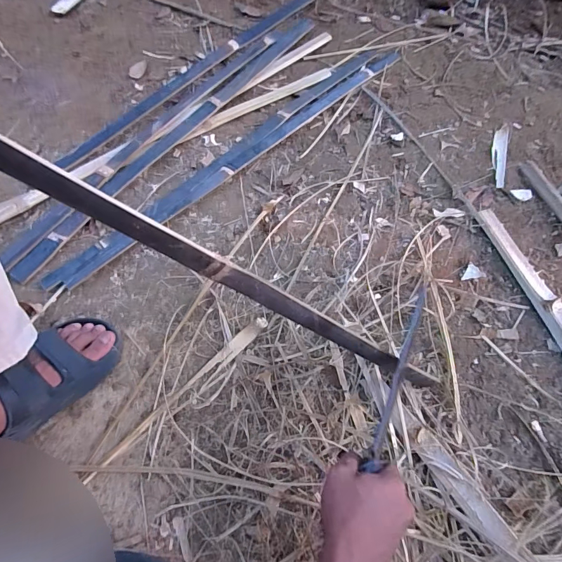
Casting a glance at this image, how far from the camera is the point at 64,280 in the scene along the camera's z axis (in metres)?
0.648

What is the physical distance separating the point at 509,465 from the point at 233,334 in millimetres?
437

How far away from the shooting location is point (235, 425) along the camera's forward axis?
0.553m

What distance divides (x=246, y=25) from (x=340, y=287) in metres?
0.789

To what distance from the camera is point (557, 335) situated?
591mm

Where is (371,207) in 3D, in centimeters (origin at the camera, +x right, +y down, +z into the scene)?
(17.1, -14.0, 71.2)

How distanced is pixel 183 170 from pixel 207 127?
124 mm

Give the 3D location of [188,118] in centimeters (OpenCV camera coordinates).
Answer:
(-20.0, -35.3, 81.8)

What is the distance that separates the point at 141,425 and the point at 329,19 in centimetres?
106.8

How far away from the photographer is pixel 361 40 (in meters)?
0.939

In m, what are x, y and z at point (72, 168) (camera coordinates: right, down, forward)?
(-0.421, -0.227, 0.761)

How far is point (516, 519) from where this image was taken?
1.630 ft

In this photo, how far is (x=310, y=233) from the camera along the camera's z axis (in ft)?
2.276

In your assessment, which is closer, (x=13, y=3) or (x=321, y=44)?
(x=321, y=44)

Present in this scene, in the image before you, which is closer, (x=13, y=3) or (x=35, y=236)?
(x=35, y=236)

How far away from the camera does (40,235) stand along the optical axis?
69.6 cm

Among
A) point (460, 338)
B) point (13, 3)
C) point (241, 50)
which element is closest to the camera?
point (460, 338)

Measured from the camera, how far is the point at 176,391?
0.572 m

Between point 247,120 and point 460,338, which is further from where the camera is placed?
point 247,120

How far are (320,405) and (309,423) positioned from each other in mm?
31

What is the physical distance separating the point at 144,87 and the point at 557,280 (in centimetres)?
95.2

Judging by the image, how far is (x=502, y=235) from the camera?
2.213ft

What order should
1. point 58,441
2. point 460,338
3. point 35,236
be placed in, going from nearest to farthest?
point 58,441 → point 460,338 → point 35,236
